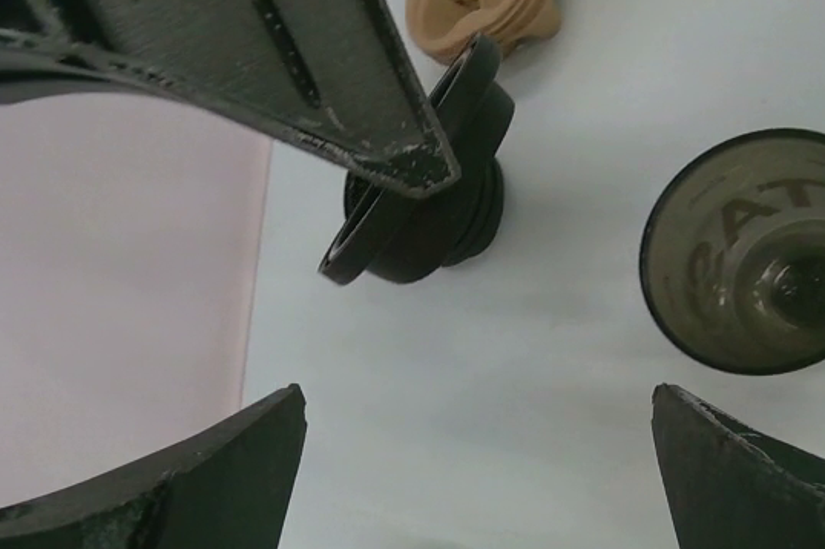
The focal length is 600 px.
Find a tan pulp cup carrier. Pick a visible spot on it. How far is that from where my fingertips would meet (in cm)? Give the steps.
Where the fingertips would meet: at (476, 405), depth ≈ 14.9 cm
Tan pulp cup carrier: at (459, 0), depth ≈ 40.7 cm
Ahead = object depth - fingertip depth = 40.7 - 14.9 = 25.8 cm
Right of the fingertips ≈ -1.5 cm
Down from the fingertips ≈ -24.6 cm
Straight-line distance = √(ahead² + right² + down²) = √(25.8² + (-1.5)² + (-24.6)²) = 35.7 cm
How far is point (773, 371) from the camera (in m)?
0.20
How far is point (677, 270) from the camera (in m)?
0.25
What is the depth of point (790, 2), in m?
0.30
